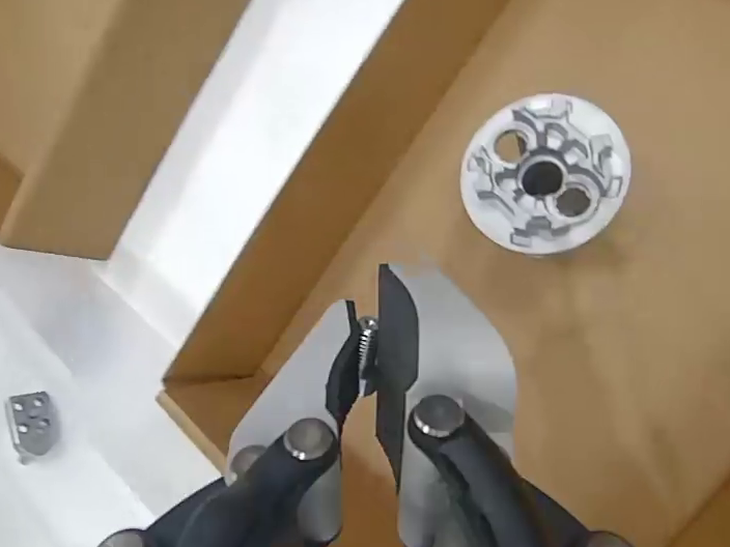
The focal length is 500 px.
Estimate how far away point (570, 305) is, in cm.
22.3
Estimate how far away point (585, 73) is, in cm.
23.1
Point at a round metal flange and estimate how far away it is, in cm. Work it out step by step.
Position in the image: (543, 176)
Edges: (485, 235), (606, 114)
Apparent span = √((606 - 485)² + (235 - 114)²) = 171 px
Real span ≈ 6.1 cm
Depth = focal length × real span / apparent span = 500 × 6.1 / 171 = 17.8 cm
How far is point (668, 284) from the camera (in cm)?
21.0
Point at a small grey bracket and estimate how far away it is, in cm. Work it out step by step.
Position in the image: (32, 420)
Edges: (26, 393), (40, 456)
Apparent span = √((40 - 26)² + (456 - 393)²) = 65 px
Real span ≈ 4.2 cm
Depth = focal length × real span / apparent span = 500 × 4.2 / 65 = 32.3 cm
